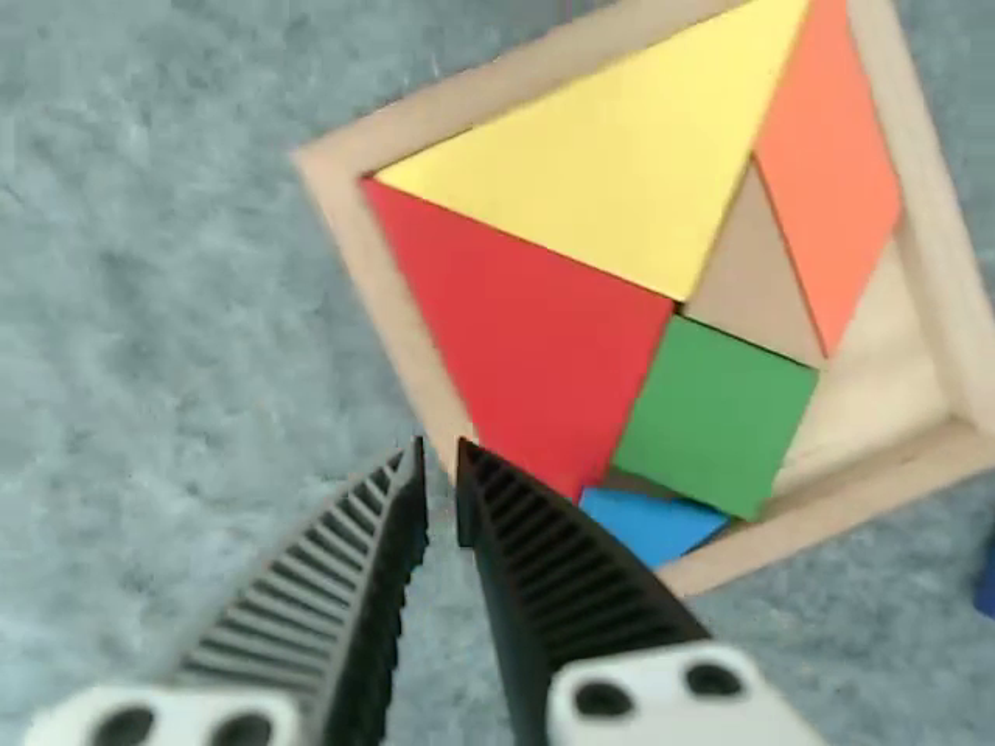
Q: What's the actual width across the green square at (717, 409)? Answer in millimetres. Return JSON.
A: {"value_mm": 34}
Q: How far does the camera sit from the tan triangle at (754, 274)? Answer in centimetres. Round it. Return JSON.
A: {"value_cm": 14}
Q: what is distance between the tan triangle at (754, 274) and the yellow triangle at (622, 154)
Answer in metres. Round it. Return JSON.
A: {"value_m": 0.04}
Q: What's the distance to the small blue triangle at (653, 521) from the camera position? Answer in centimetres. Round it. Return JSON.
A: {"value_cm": 15}
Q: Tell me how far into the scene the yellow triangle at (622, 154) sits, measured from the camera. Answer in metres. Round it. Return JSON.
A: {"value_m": 0.14}
